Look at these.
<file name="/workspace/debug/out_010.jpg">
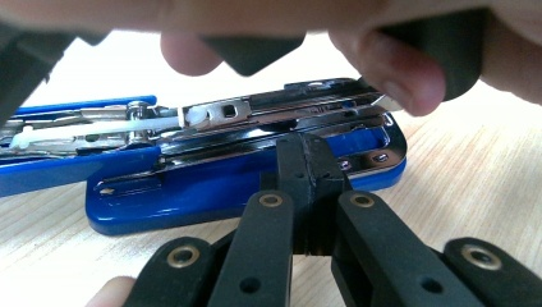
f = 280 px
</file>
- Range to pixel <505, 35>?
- Around 2.6 inches.
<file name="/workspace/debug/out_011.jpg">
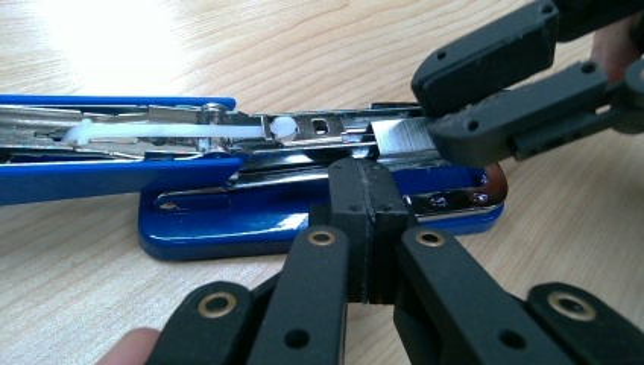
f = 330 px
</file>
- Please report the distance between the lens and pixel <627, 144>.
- Around 7.2 inches.
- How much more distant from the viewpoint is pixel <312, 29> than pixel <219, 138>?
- Around 3.7 inches.
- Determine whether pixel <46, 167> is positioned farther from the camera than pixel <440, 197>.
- Nope.
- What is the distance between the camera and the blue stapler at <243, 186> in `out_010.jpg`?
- Around 4.2 inches.
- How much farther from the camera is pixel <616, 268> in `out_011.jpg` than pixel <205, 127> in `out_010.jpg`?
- 1.5 inches.
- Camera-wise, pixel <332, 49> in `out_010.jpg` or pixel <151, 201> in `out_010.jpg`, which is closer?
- Pixel <151, 201> in `out_010.jpg`.
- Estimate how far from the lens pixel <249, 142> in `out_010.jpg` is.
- Around 4.1 inches.
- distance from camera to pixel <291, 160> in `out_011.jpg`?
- Around 3.9 inches.
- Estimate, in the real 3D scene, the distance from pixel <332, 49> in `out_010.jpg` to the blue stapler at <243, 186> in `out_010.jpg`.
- Around 4.8 inches.
